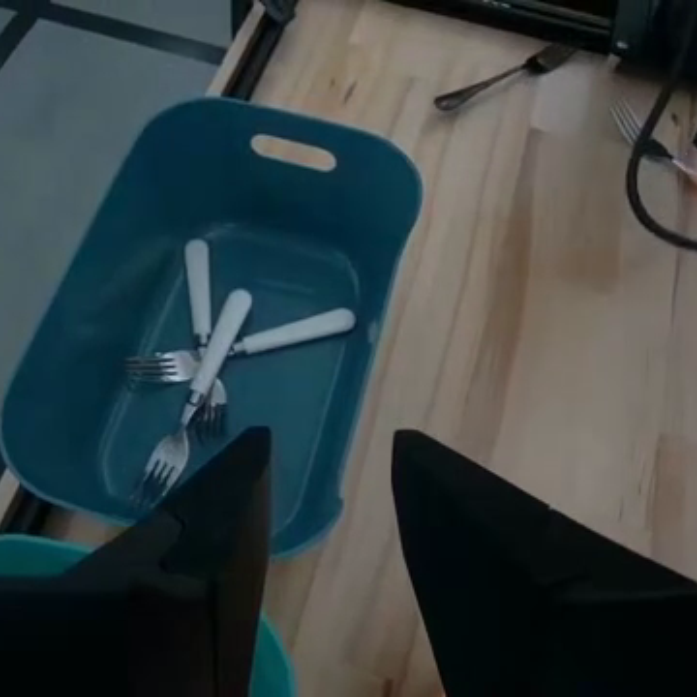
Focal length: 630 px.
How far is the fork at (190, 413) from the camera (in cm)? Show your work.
Real size ~ 16.6 cm
Edges: (146, 504), (249, 295)
Size in the image = sqrt((249 - 146)**2 + (504 - 295)**2) = 233 px
Depth = focal length * real size / size in the image = 630 * 16.6 / 233 = 44.9 cm
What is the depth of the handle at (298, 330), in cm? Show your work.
Real size ~ 9.2 cm
Edges: (233, 347), (354, 317)
Size in the image = sqrt((354 - 233)**2 + (347 - 317)**2) = 125 px
Depth = focal length * real size / size in the image = 630 * 9.2 / 125 = 46.4 cm
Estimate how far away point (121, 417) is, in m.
0.439
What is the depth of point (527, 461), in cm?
43.7
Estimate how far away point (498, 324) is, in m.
0.480
